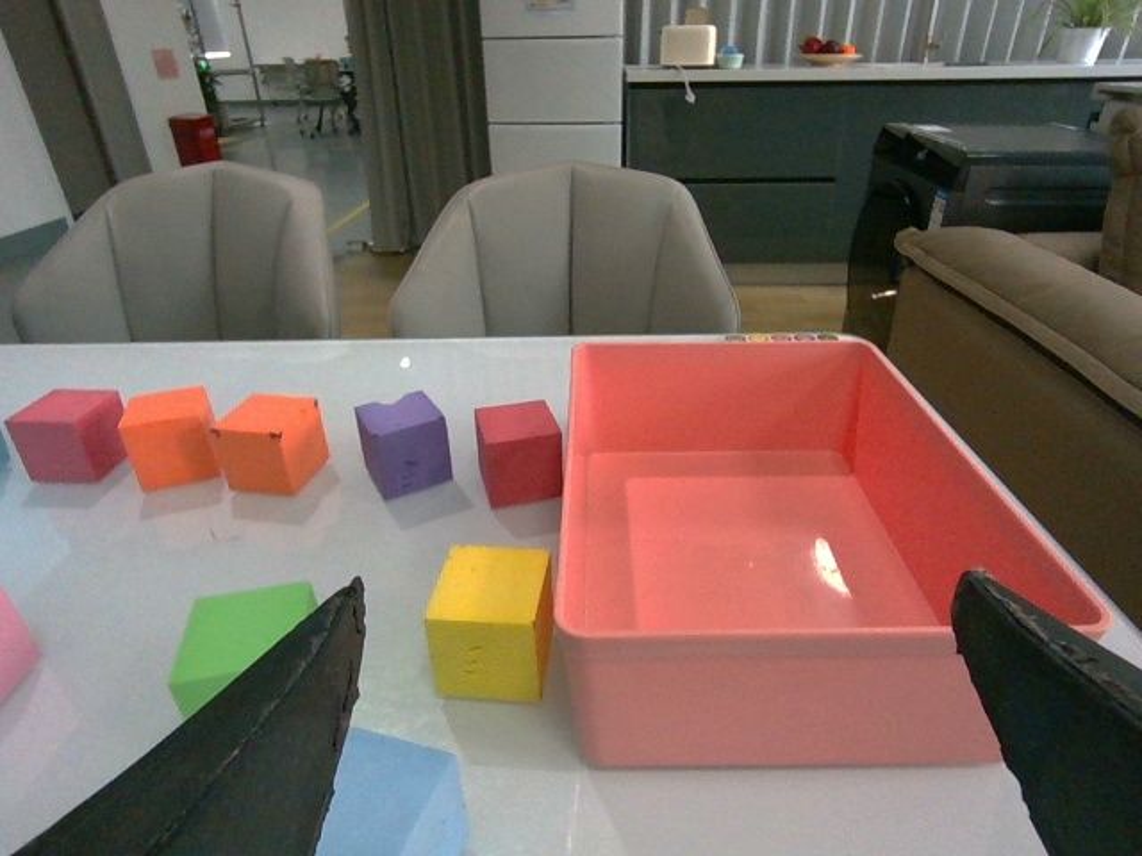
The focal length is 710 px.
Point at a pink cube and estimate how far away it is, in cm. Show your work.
Position in the image: (65, 436)
Edges: (66, 389), (66, 480)
Apparent size = 480 − 389 = 91 px
Actual size ≈ 7.9 cm
Depth = focal length × actual size / apparent size = 710 × 7.9 / 91 = 61.6 cm
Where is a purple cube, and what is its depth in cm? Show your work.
Position in the image: (405, 432)
Edges: (395, 403), (417, 488)
Apparent size = √((417 − 395)² + (488 − 403)²) = 88 px
Actual size ≈ 7.2 cm
Depth = focal length × actual size / apparent size = 710 × 7.2 / 88 = 58.1 cm
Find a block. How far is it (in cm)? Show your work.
Position in the image: (489, 607)
Edges: (485, 697), (492, 547)
Apparent size = √((492 − 485)² + (697 − 547)²) = 150 px
Actual size ≈ 8.4 cm
Depth = focal length × actual size / apparent size = 710 × 8.4 / 150 = 39.8 cm
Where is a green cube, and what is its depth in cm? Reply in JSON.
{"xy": [232, 628], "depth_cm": 36.7}
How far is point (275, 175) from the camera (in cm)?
102.5
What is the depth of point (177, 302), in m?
1.05
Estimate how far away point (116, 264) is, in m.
1.03
